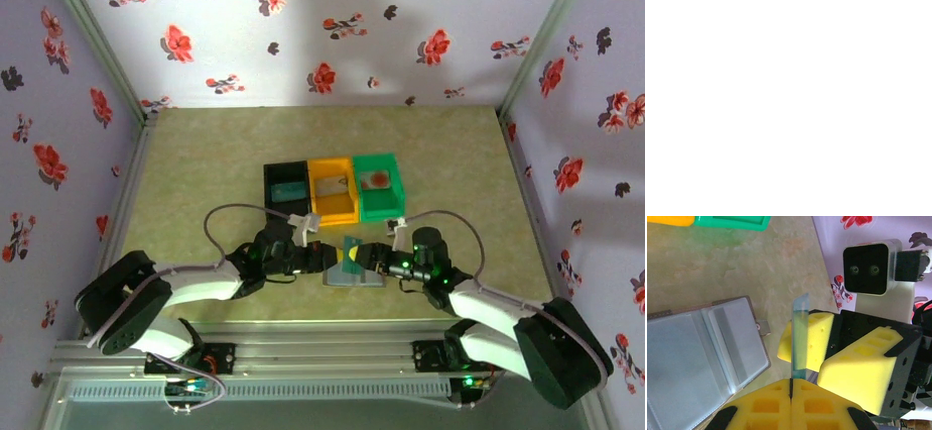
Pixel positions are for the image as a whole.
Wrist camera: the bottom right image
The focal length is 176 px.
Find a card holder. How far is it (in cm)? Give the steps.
Pixel: (696, 354)
Endpoints: (708, 305), (708, 418)
Apparent size = 418 - 305 = 113 px
Real size ~ 10.8 cm
Depth = focal length * real size / apparent size = 176 * 10.8 / 113 = 16.8 cm
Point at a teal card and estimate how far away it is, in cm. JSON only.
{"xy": [799, 337], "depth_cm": 9.0}
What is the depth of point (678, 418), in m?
0.137
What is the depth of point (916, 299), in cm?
53.3
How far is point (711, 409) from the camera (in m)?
0.159
